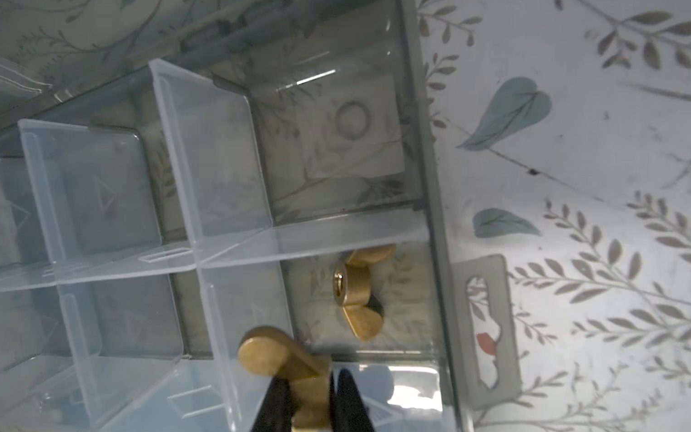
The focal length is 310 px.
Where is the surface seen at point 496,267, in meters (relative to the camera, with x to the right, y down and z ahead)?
(0.060, 0.019, 0.132)

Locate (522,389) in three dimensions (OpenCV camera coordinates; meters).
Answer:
(0.073, 0.068, 0.138)

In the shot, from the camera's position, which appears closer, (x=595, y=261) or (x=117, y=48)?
(x=595, y=261)

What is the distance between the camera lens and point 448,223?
13.3cm

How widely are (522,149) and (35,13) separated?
0.912ft

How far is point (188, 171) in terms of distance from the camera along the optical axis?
95 mm

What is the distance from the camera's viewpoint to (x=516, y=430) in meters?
0.141

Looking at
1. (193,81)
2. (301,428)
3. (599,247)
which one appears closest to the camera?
(301,428)

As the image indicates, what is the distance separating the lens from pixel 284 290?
152 millimetres

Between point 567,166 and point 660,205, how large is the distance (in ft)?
0.099

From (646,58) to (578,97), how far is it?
20mm

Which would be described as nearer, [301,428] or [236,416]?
[301,428]

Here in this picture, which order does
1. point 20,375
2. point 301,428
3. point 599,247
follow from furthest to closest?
point 20,375
point 599,247
point 301,428

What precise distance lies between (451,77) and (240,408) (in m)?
0.140

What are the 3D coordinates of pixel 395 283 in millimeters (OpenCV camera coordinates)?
(21, 28, 141)

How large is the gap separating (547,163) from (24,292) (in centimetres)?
26.3

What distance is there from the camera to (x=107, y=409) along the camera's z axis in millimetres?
126

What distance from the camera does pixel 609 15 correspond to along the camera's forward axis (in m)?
0.111

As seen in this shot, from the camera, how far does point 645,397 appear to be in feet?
0.419

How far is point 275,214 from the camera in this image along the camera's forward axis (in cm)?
14.9

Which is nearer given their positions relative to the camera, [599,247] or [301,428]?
[301,428]

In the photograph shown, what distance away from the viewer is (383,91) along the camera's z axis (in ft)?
0.424

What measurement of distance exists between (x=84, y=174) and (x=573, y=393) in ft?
0.742
